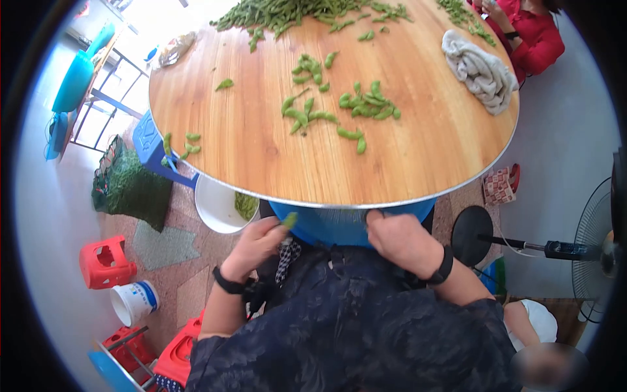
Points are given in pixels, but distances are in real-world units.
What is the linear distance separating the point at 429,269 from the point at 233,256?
0.304 meters

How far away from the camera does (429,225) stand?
1.022 m

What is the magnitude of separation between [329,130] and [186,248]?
124.5 centimetres

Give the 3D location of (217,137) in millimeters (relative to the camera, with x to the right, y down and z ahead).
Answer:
(-181, -105, 303)

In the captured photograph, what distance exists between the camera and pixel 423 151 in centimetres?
29.2

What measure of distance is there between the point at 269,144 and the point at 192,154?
0.152 metres

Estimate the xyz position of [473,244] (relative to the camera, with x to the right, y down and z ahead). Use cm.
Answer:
(91.5, 27.8, 92.2)

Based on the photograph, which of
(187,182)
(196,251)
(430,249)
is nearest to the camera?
(430,249)

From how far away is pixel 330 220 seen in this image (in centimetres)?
55.9

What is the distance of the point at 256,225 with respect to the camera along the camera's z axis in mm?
324

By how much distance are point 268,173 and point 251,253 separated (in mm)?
127

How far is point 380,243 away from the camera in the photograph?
0.949 ft

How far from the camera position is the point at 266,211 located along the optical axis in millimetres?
553

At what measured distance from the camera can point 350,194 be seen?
0.292 m

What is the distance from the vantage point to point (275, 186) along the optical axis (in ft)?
0.972

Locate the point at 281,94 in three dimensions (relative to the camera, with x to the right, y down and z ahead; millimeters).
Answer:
(-69, -178, 307)

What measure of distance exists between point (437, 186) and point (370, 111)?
164mm

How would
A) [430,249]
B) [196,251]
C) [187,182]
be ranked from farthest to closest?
[196,251] → [187,182] → [430,249]

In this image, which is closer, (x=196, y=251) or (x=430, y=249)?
(x=430, y=249)

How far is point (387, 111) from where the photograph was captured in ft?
0.966

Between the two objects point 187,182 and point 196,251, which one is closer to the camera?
point 187,182

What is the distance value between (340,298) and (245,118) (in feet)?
1.015
